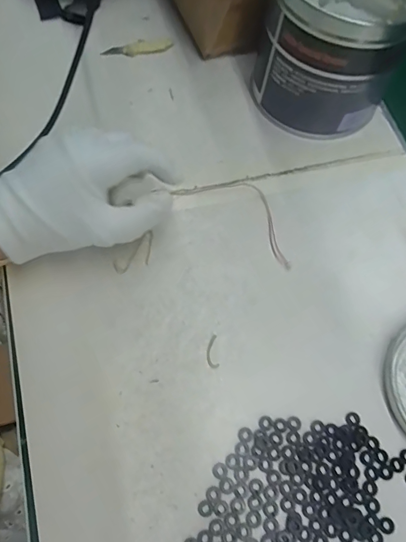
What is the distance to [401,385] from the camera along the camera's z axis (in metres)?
0.29

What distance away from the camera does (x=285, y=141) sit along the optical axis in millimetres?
394

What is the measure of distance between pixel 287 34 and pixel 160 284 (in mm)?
224

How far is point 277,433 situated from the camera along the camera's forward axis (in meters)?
0.26

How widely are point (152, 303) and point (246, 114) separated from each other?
0.722ft

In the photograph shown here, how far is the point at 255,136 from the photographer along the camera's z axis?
393 millimetres

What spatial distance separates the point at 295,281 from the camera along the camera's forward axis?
321 millimetres

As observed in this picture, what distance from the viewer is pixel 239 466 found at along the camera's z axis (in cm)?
24.7

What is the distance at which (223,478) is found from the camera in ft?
0.80

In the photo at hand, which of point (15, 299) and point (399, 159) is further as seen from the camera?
point (399, 159)

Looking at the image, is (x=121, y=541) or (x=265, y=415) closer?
(x=121, y=541)

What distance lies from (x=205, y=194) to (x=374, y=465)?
25.8cm

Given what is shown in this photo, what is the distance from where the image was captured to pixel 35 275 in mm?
303

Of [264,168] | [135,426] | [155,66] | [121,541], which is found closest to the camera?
[121,541]

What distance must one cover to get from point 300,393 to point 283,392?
0.01 metres

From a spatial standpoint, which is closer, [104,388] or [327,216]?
[104,388]

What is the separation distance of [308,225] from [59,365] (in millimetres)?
242

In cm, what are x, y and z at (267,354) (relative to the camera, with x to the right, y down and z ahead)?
(4.9, 6.8, 29.1)

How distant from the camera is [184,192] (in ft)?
1.17

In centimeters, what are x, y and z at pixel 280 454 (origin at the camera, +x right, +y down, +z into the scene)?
(5.5, 13.2, 25.4)

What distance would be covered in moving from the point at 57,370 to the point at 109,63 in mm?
330

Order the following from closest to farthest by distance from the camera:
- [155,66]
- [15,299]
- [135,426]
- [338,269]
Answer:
[135,426]
[15,299]
[338,269]
[155,66]

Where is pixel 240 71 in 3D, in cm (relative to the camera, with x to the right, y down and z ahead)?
(3.6, -19.8, 43.2)
